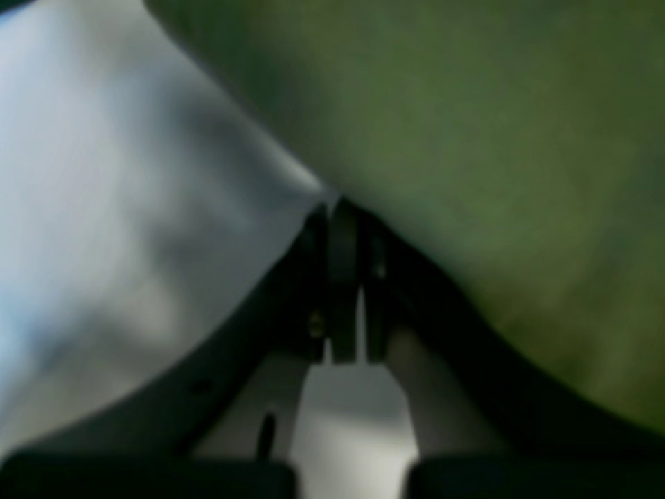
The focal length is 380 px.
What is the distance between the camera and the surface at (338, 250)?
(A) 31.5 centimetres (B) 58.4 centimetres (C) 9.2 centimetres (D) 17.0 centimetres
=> C
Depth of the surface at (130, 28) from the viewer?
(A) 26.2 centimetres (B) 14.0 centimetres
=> B
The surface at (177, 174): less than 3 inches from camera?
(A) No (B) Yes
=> A
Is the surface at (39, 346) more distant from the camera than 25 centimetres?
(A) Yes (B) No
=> B
